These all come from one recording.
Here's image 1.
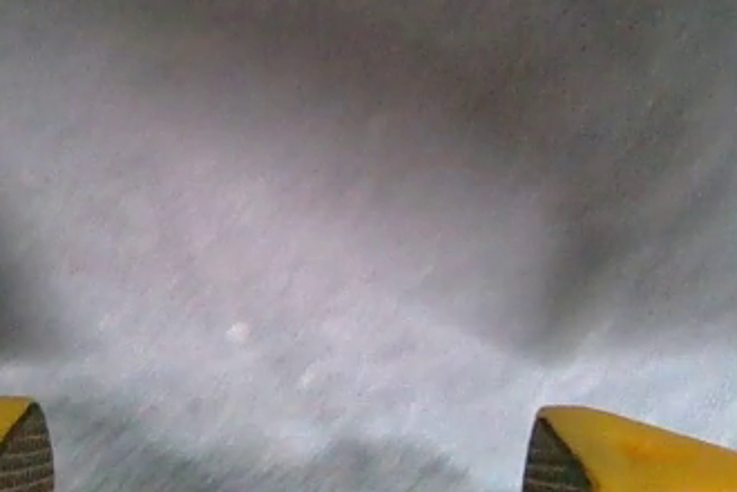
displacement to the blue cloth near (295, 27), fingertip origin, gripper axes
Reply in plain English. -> The displacement from the fingertips to the blue cloth near (295, 27) in the end-effector frame is 0.1 centimeters to the right, 4.7 centimeters up and 0.1 centimeters forward.
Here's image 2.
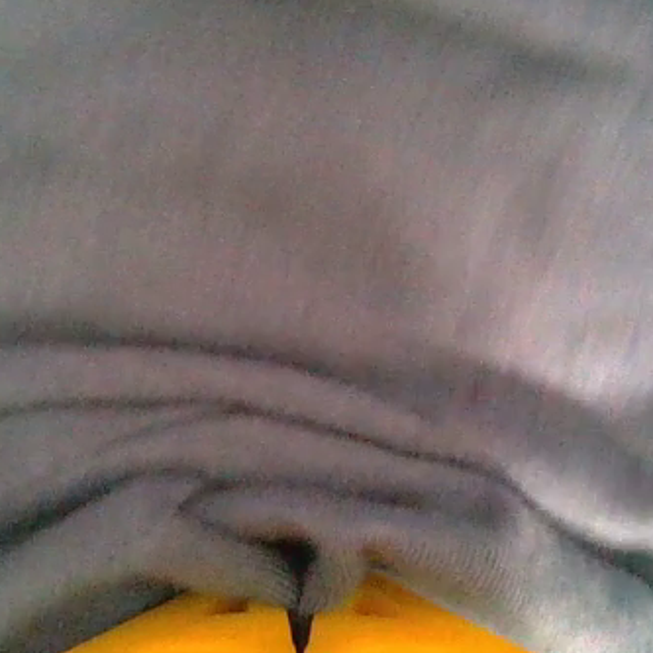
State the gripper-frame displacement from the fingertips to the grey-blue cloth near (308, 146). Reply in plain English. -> The fingertips will meet the grey-blue cloth near (308, 146) after a gripper-frame move of 0.0 centimeters to the right, 5.6 centimeters up and 0.1 centimeters forward.
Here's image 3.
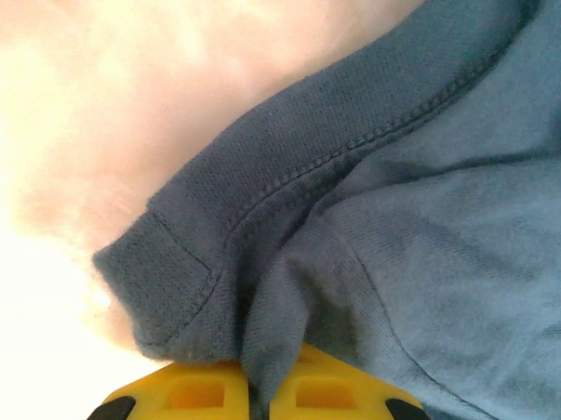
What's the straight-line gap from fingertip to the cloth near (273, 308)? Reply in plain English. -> Right now, the cloth near (273, 308) is 2.0 centimeters from the gripper tips.
